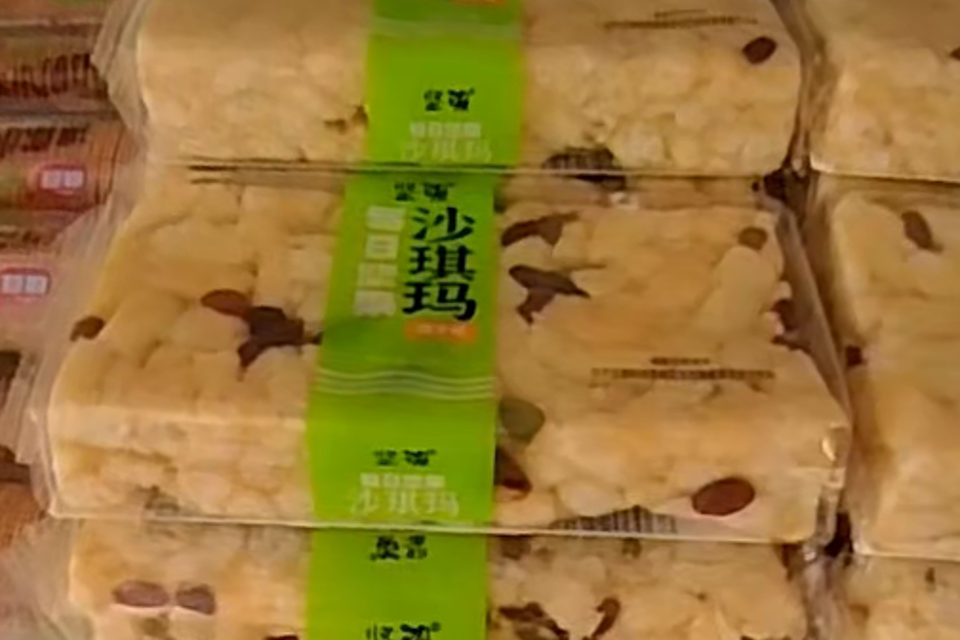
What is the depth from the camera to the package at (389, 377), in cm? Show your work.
Edge pixels: (46, 351), (840, 382)
True size across the line of sight ≈ 17.2 cm
Size in the image = √((840 − 46)² + (382 − 351)²) = 795 px
Focal length ≈ 1160 px
Distance = focal length × true size / size in the image = 1160 × 17.2 / 795 = 25.1 cm
